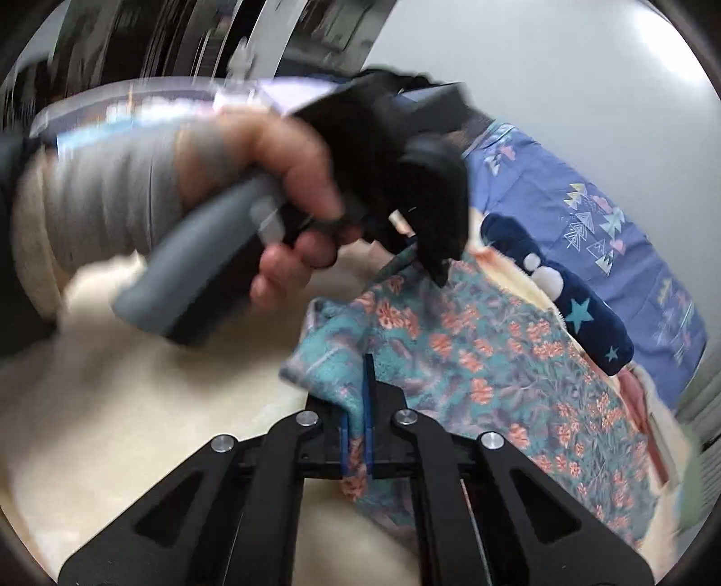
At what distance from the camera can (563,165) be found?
2.620ft

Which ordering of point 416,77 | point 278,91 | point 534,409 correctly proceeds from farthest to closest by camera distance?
point 416,77, point 278,91, point 534,409

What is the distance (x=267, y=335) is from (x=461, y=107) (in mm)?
165

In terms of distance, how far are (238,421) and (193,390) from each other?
26 millimetres

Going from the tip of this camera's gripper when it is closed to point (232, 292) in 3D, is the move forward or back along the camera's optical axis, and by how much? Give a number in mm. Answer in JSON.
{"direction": "back", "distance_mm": 38}

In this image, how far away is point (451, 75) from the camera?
3.523ft

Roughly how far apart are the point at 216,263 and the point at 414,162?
0.08 meters

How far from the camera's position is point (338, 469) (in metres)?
0.07

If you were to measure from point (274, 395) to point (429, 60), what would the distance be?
5.772ft

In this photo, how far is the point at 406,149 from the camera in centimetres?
8.6

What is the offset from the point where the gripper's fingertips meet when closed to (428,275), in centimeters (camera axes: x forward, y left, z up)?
(6.5, -5.2, 4.7)

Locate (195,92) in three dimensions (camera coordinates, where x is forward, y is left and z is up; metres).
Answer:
(0.461, 0.403, 0.495)

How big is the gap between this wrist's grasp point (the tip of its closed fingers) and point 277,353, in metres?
0.04

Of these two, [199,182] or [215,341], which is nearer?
[199,182]

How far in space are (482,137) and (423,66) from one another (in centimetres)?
69.7

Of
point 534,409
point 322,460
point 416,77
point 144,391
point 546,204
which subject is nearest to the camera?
point 322,460

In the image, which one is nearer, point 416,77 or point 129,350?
point 129,350

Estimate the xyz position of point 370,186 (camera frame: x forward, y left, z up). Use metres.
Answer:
(0.106, -0.006, 0.042)

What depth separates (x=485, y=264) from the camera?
0.32 m

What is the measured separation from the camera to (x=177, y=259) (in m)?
0.08

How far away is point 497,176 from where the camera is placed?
923mm

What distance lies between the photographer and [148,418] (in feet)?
0.28

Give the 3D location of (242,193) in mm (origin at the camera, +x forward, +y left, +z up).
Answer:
(87, 40, 34)

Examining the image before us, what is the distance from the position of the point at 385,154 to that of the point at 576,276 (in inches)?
17.81

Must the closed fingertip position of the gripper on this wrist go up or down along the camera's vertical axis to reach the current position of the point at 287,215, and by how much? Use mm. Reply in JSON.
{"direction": "up", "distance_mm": 65}

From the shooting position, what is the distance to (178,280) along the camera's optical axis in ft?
0.25

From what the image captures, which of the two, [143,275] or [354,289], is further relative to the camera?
[354,289]
